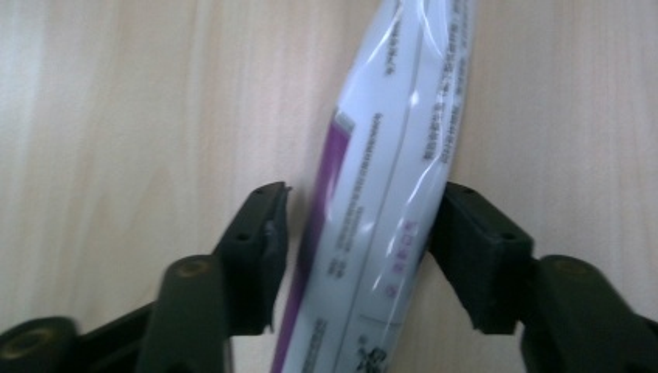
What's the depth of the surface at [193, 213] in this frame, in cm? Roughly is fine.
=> Roughly 12 centimeters.
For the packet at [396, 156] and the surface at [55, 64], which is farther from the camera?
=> The surface at [55, 64].
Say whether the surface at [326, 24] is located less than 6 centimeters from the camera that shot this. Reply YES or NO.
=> NO.
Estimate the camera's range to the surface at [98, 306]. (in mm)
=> Roughly 122 millimeters.
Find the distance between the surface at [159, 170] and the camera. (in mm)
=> Roughly 124 millimeters.
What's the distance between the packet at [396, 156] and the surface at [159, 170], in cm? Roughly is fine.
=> Roughly 9 centimeters.
